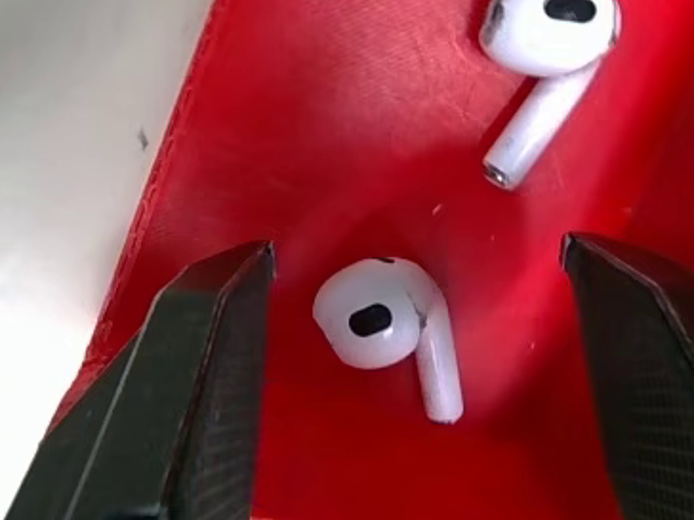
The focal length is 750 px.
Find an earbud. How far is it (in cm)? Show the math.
Pixel: (380, 313)
Endpoints: (330, 280), (456, 363)
Size in pixels = √((456 − 330)² + (363 − 280)²) = 151 px
Physical size ≈ 2.4 cm
Depth = focal length × physical size / size in pixels = 750 × 2.4 / 151 = 11.9 cm
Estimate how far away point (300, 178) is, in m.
0.110
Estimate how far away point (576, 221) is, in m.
0.119
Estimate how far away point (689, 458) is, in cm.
6.8
